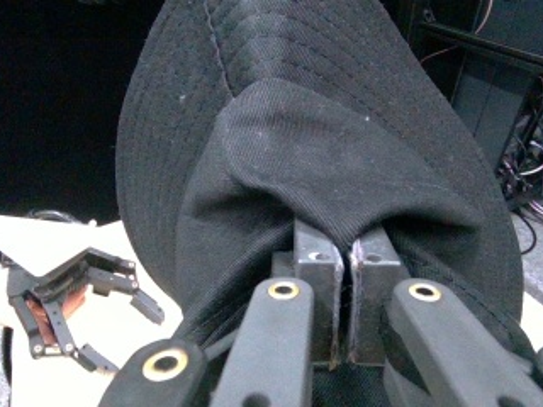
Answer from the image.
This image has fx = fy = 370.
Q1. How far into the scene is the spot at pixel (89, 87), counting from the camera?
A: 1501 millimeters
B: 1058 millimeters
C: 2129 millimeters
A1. B

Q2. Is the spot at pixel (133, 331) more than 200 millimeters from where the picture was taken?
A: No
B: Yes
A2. B

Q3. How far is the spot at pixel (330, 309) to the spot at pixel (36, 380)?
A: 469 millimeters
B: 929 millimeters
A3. A

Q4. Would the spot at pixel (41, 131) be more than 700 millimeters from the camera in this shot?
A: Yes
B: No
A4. A

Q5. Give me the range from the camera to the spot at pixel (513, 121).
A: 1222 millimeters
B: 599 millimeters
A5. A

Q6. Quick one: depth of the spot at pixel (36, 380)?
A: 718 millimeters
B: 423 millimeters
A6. B

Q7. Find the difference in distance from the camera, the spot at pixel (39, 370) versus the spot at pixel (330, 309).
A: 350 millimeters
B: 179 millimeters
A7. A

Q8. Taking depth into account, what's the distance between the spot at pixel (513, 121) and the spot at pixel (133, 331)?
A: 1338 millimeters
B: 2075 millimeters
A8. A

